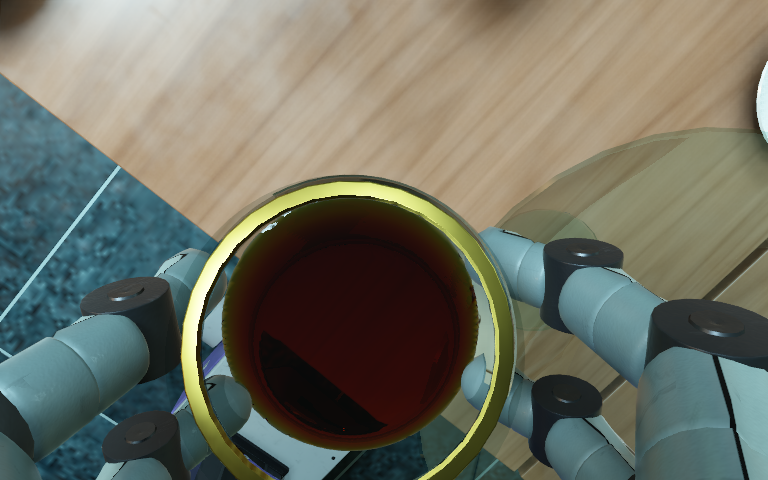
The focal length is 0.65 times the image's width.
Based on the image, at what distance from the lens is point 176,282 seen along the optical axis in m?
0.11

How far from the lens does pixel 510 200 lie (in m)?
0.40

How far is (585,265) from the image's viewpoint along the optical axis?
101 mm

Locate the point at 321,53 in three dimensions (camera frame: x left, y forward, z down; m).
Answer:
(0.045, 0.361, -0.133)

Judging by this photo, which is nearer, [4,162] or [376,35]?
[376,35]

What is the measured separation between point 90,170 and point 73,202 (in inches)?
3.34

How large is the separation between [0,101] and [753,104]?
4.227 feet

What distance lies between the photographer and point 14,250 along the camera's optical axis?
114.3cm

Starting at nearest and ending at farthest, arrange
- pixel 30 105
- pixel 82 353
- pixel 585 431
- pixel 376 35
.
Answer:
pixel 82 353, pixel 585 431, pixel 376 35, pixel 30 105

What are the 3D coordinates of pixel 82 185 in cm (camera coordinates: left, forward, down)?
(66.3, 111.4, -12.0)

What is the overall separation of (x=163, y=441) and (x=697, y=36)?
1.413ft

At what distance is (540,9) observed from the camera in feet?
1.19

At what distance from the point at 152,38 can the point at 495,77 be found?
0.802 feet

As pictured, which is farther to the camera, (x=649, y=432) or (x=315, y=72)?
(x=315, y=72)

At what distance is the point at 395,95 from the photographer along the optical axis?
0.37 metres

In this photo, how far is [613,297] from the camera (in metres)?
0.09

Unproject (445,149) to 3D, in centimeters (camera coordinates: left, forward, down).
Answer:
(-4.7, 38.5, -6.9)

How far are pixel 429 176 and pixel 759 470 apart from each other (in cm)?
34.5

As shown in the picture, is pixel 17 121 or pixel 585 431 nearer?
pixel 585 431

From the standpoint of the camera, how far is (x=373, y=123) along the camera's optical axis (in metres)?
0.38

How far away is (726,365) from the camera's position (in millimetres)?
68

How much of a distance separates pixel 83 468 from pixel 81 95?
129.8 cm

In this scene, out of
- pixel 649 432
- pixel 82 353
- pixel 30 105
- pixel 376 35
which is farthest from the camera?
pixel 30 105
